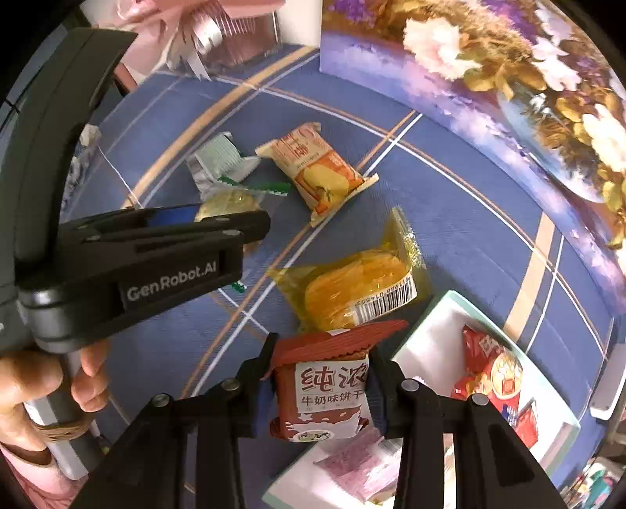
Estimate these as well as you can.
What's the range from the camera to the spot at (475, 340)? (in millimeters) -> 157 mm
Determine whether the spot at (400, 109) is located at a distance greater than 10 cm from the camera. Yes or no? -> Yes
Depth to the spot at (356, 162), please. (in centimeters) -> 21.4 cm
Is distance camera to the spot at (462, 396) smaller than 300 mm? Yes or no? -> Yes
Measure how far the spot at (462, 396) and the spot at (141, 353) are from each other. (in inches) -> 11.5 in
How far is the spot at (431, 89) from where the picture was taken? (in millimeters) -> 185 mm
